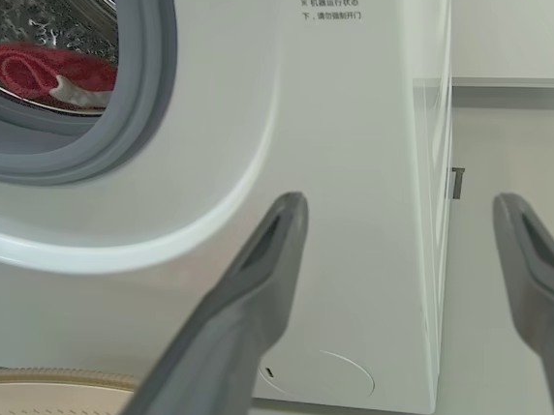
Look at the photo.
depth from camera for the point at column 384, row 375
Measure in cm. Around 39.7 cm.
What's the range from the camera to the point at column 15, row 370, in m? About 0.437 m.
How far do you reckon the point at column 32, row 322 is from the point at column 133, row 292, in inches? Approximately 5.7 in.
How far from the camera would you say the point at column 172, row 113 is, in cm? Approximately 29.3 cm.
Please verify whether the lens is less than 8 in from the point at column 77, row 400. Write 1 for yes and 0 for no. 0
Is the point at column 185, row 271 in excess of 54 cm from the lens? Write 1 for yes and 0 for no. 0
